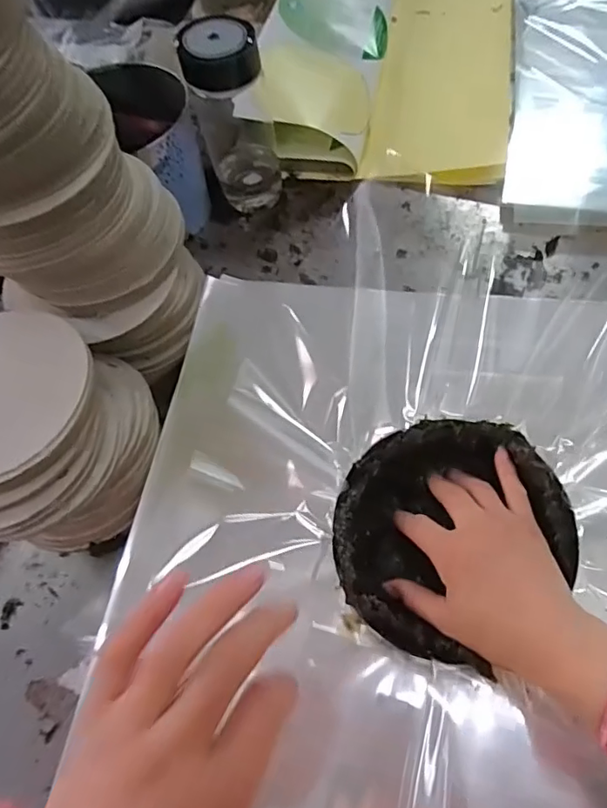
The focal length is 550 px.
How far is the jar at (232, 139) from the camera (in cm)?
60.5
